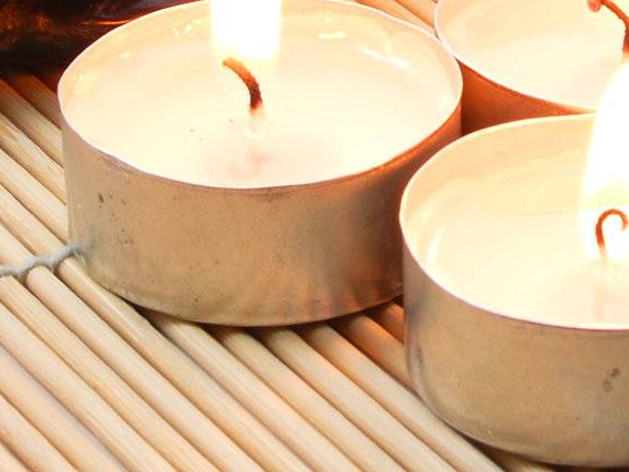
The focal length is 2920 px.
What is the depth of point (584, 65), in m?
0.284
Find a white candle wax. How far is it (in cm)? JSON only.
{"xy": [553, 247], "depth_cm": 26.0}
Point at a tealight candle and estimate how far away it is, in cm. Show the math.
Location: (251, 146)
Edges: (71, 228), (450, 58)
Size in the image = sqrt((450 - 71)^2 + (228 - 58)^2) = 415 px
True size: about 3.9 cm
Distance = focal length * true size / size in the image = 2920 * 3.9 / 415 = 27.4 cm
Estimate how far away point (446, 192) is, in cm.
26.1
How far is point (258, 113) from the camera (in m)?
0.272
